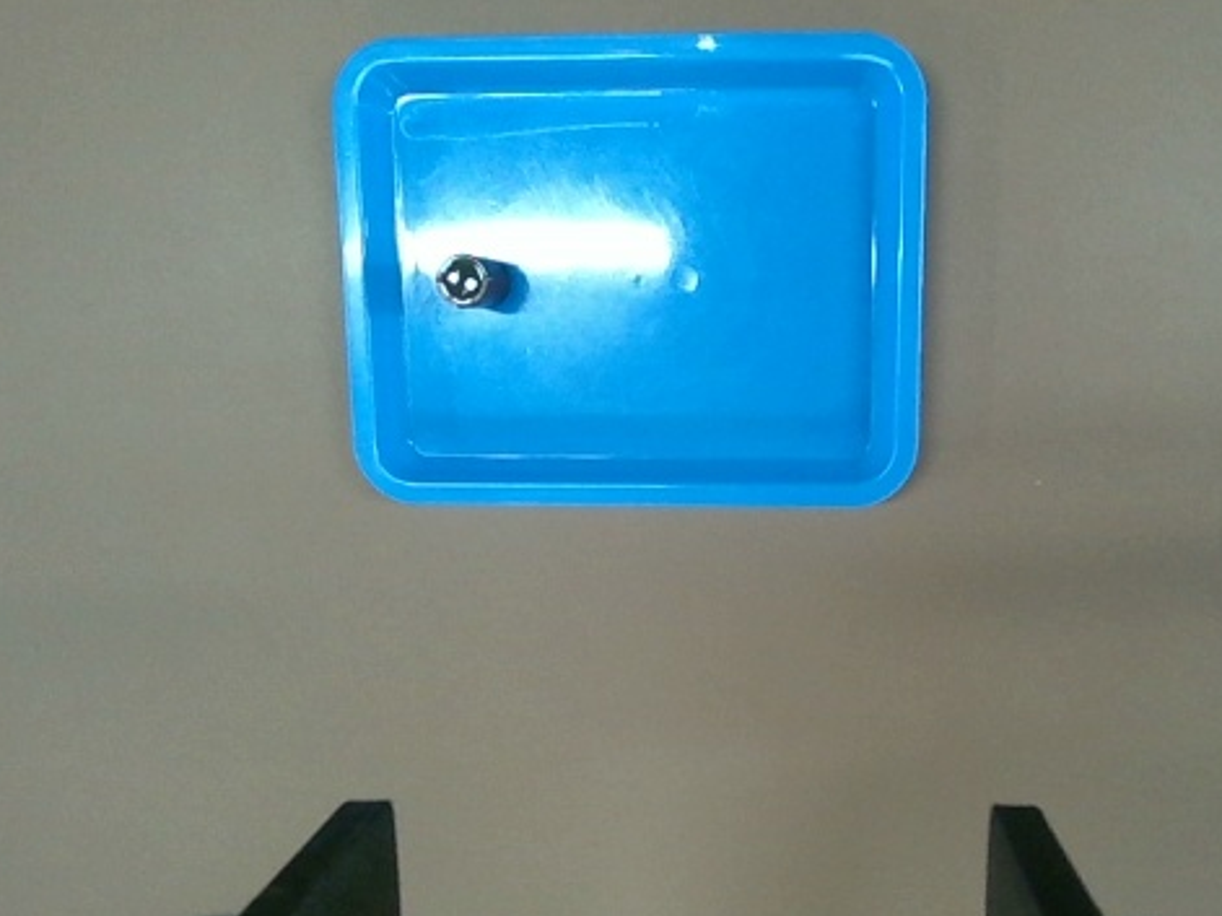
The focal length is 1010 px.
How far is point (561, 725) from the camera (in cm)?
64.7
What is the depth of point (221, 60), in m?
0.585
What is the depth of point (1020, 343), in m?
0.600
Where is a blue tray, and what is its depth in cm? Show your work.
Pixel: (699, 203)
Edge pixels: (343, 269), (922, 269)
Apparent size = 922 − 343 = 579 px
Actual size ≈ 33.2 cm
Distance = focal length × actual size ÷ apparent size = 1010 × 33.2 ÷ 579 = 57.9 cm
